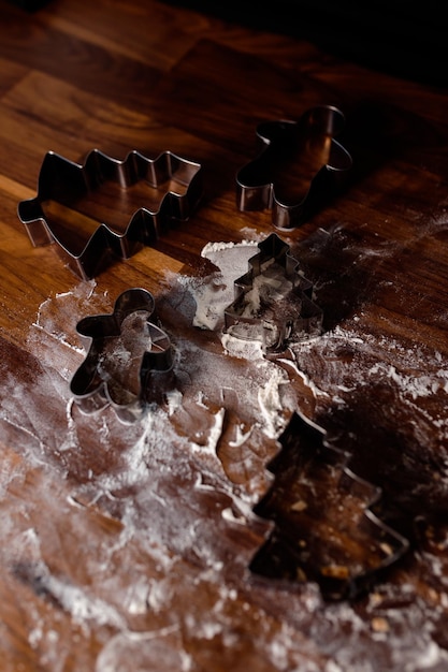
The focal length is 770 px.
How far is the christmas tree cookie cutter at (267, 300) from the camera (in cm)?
41.4
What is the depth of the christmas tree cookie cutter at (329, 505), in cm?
35.6
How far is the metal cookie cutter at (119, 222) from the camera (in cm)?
46.3
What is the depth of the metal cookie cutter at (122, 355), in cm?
39.9
